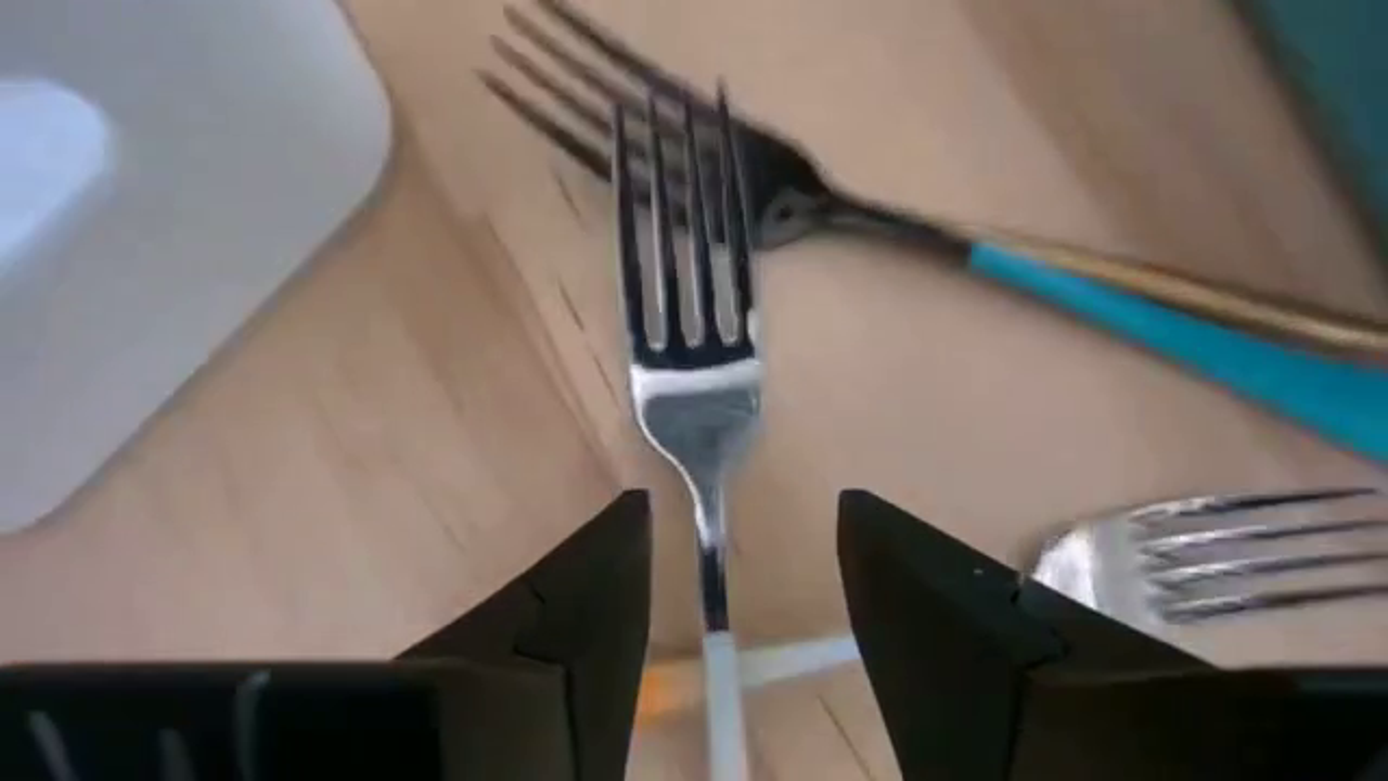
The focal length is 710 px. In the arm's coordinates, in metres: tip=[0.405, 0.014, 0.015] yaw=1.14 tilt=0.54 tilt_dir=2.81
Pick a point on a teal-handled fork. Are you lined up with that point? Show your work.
Teal-handled fork: at (1128, 293)
Spot straight below the gripper: (751, 516)
Offset right in the picture ≈ 0.071 m
Offset up in the picture ≈ 0.042 m
Picture right, in the arm's axes = (cos(yaw), sin(yaw)) = (cos(1.14), sin(1.14)) = (0.418, 0.909)
Picture up, in the arm's axes = (-sin(yaw), cos(yaw)) = (-0.909, 0.418)
Move = offset right * picture right + offset up * picture up = 0.071 * (0.418, 0.909) + 0.042 * (-0.909, 0.418) = (-0.009, 0.082) m
Target = tip + move = (0.405, 0.014) + (-0.009, 0.082) = (0.396, 0.096) m
Distance to move = sqrt((-0.009)^2 + 0.082^2) = 0.082 m
Lined up (within 0.02 m)? 0.082 >= 0.02, so no
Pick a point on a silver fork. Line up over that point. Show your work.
Silver fork: at (695, 391)
Spot straight below the gripper: (751, 516)
Offset right in the picture ≈ -0.010 m
Offset up in the picture ≈ 0.023 m
Picture right, in the arm's axes = (cos(yaw), sin(yaw)) = (cos(1.14), sin(1.14)) = (0.418, 0.909)
Picture up, in the arm's axes = (-sin(yaw), cos(yaw)) = (-0.909, 0.418)
Move = offset right * picture right + offset up * picture up = -0.010 * (0.418, 0.909) + 0.023 * (-0.909, 0.418) = (-0.025, 0.001) m
Target = tip + move = (0.405, 0.014) + (-0.025, 0.001) = (0.380, 0.015) m
Distance to move = sqrt((-0.025)^2 + 0.001^2) = 0.025 m
Lined up already (within 0.02 m)? 0.025 >= 0.02, so no
